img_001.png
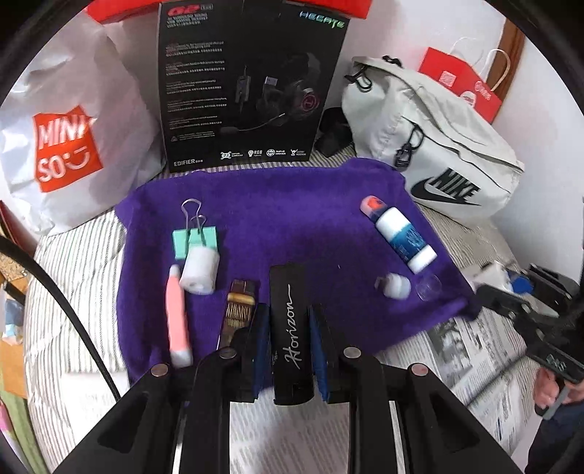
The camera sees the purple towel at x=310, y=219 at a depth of 25.1 centimeters.
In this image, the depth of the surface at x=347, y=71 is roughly 27.3 centimeters.
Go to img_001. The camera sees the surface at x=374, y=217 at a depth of 25.6 centimeters.
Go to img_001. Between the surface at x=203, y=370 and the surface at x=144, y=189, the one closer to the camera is the surface at x=203, y=370.
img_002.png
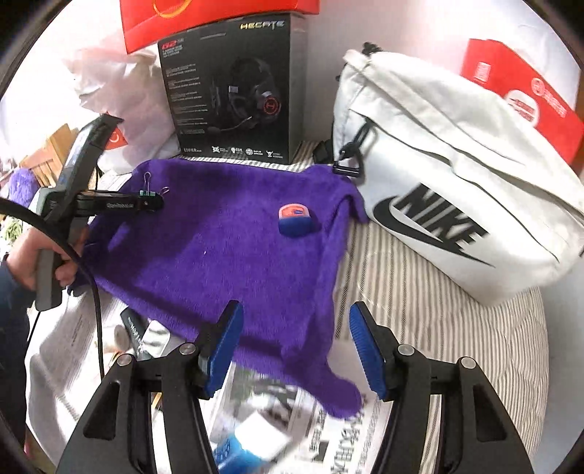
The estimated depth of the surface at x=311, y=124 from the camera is 35.8 centimeters.
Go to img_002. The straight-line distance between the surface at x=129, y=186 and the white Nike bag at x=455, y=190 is 42.2 centimeters.
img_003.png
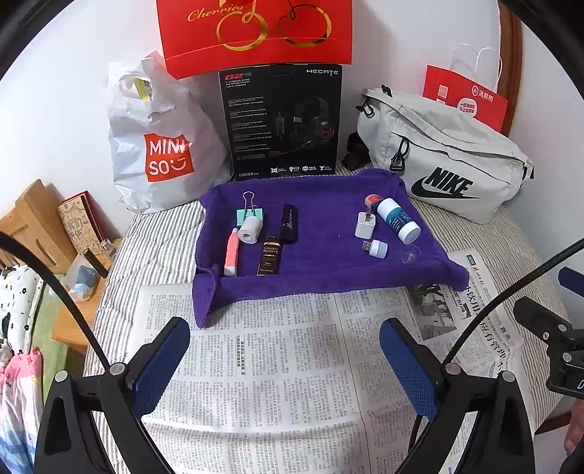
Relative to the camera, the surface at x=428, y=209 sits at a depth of 40.3 centimeters.
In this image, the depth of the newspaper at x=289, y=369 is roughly 21.6 centimeters.
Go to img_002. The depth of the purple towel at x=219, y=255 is 23.1 centimeters.
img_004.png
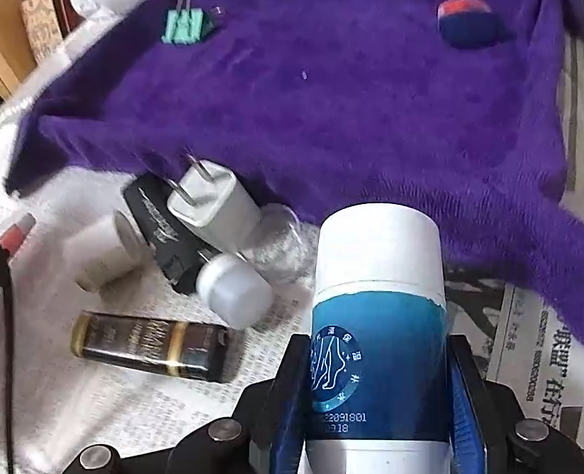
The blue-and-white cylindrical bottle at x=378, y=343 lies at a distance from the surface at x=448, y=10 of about 22.0 centimeters.
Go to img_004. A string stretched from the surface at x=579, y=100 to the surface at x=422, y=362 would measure 18.9 centimeters.
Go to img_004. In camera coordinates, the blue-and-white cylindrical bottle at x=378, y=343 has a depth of 9.2 centimeters.
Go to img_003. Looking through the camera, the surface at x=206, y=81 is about 36.2 centimeters away.
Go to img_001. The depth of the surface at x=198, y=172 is 21.8 centimeters.
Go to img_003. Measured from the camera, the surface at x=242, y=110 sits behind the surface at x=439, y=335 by 13.1 centimeters.
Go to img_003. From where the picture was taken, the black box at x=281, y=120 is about 38.3 centimeters away.
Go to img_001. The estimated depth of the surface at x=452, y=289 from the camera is 20.3 centimeters.
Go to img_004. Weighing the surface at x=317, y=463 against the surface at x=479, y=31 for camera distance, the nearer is the surface at x=317, y=463.
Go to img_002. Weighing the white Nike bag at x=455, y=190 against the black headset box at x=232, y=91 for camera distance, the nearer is the white Nike bag.
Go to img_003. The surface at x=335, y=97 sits 35.8 centimeters from the camera.
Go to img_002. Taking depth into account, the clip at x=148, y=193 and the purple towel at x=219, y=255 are 15.1 centimeters apart.
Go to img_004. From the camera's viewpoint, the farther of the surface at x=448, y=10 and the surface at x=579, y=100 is the surface at x=448, y=10.
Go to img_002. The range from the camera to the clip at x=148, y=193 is 25.7 centimeters.
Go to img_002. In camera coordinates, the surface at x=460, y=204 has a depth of 15.8 centimeters.
